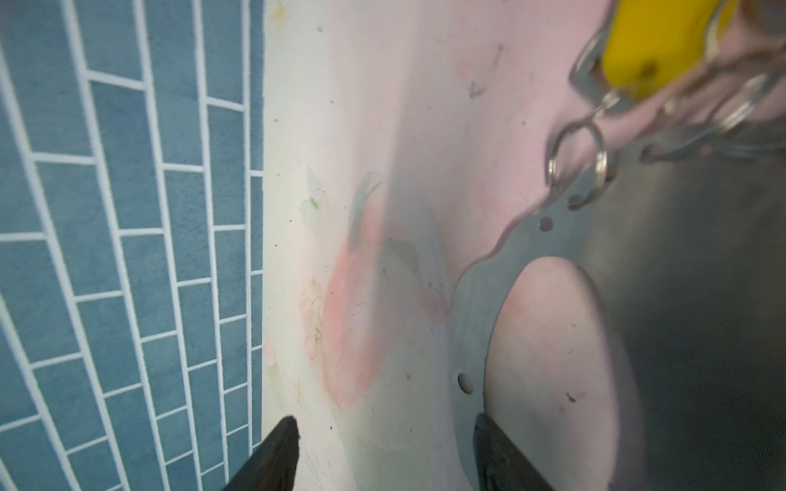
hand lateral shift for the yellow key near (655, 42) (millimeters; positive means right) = +70
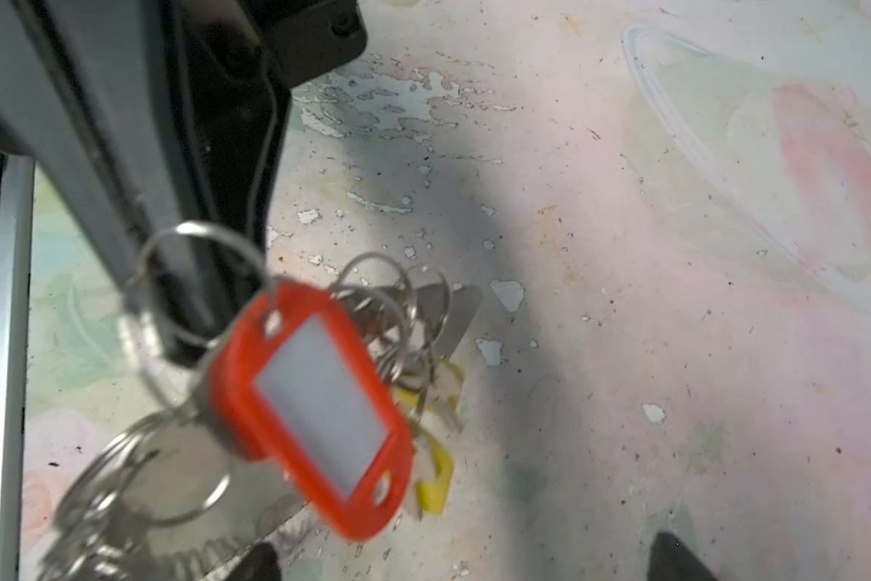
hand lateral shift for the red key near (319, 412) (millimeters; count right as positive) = -19
